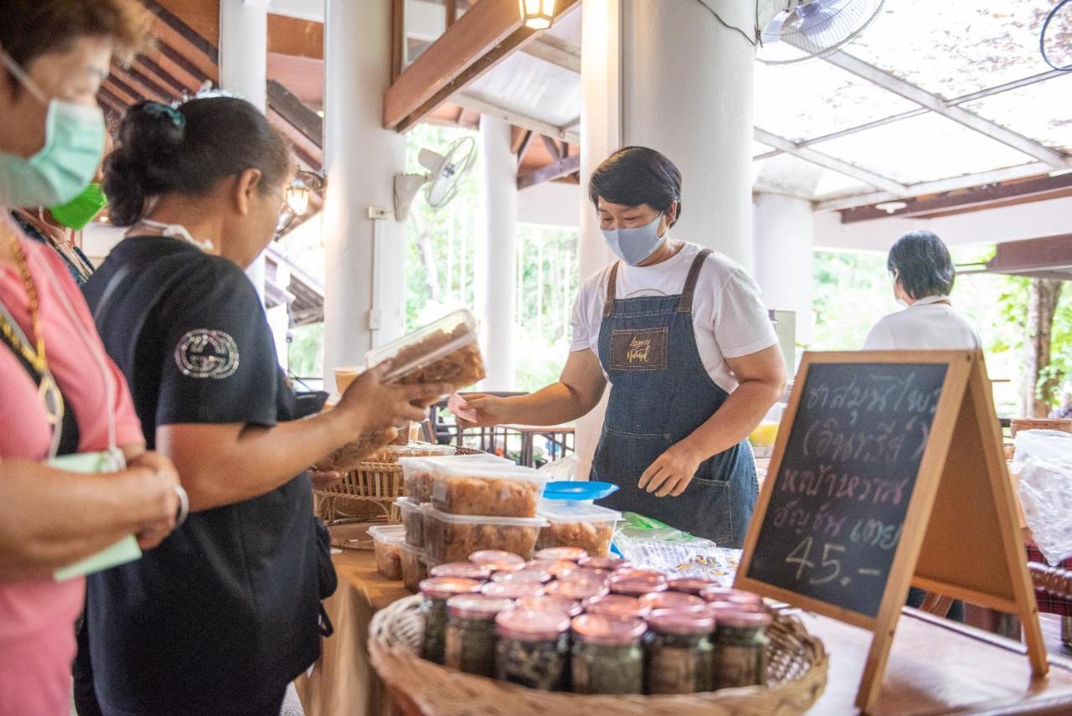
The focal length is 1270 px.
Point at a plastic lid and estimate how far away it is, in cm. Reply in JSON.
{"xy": [482, 519], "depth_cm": 174.7}
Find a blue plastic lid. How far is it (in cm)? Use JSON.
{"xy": [578, 490], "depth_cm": 196.0}
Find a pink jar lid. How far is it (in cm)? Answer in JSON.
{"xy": [532, 624], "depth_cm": 136.0}
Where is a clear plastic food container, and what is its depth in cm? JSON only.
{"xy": [476, 535], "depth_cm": 174.6}
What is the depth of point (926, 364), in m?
1.531
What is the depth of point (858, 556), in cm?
151.0
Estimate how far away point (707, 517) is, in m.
2.424
